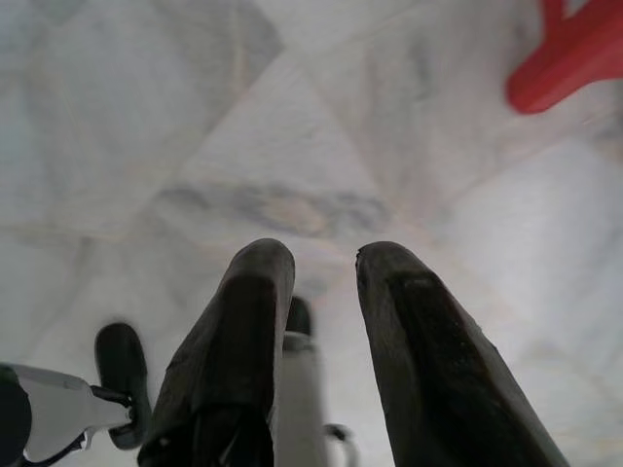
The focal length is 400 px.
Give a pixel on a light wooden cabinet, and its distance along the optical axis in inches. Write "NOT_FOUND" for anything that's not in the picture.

NOT_FOUND

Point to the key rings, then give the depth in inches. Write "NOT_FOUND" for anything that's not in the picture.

NOT_FOUND

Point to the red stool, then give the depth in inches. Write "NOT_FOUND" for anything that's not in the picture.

[575, 53], 19.3 in

